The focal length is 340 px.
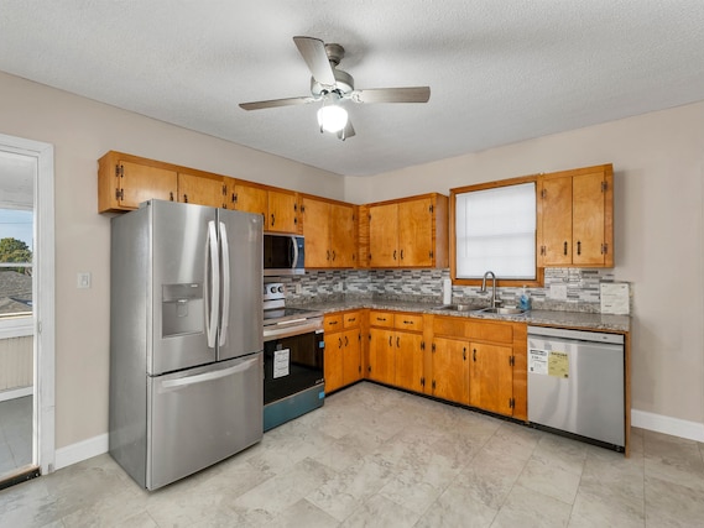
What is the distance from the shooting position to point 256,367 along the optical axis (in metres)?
2.70

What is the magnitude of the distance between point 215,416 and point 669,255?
374 centimetres

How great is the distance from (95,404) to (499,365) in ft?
10.6

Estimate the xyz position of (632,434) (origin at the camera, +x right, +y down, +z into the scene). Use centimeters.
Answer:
(230, 139, 270)

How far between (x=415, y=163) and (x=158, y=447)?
3.76 m

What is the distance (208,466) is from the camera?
242 centimetres

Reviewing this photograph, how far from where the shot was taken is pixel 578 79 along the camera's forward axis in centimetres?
228

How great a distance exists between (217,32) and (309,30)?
512 millimetres

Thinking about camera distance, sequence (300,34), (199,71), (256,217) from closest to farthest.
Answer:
(300,34) < (199,71) < (256,217)

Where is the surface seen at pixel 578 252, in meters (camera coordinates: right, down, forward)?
(1.97, -0.10, 2.88)

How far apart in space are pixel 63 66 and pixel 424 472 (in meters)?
3.53

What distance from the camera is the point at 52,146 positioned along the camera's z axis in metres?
2.47

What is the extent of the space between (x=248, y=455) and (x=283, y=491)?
0.55 m

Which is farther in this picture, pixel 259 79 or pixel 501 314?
pixel 501 314

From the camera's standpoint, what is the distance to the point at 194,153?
3257 mm

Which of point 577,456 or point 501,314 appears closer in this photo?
point 577,456

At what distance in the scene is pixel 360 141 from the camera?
3.47 meters

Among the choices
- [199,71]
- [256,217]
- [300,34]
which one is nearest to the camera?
[300,34]

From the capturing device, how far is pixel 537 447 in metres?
2.55

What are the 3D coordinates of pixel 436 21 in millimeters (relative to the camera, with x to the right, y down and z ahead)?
(443, -1268, 1763)

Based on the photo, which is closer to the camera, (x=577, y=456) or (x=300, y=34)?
(x=300, y=34)

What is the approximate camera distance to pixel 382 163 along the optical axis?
4239 mm

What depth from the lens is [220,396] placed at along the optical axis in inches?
96.8
